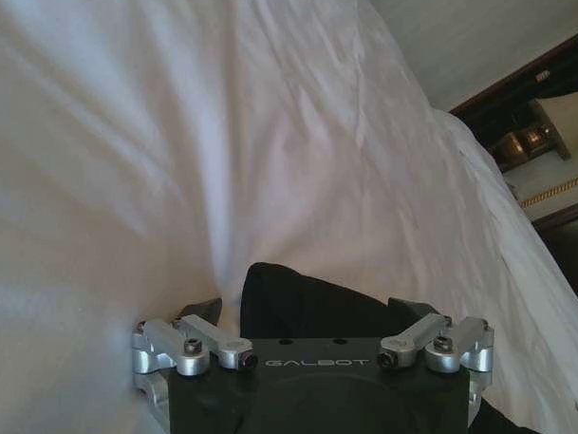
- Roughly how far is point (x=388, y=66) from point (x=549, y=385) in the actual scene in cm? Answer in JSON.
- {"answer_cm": 74.5}
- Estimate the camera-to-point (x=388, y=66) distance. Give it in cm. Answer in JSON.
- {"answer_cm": 90.4}
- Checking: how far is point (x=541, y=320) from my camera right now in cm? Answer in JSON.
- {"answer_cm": 93.6}
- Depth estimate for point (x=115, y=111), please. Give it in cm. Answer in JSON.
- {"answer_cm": 18.4}
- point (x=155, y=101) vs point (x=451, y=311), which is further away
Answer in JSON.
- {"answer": "point (x=451, y=311)"}
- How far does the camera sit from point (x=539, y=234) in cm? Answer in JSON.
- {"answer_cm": 214.2}
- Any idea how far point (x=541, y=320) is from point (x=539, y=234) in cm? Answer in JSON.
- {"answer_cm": 145.7}
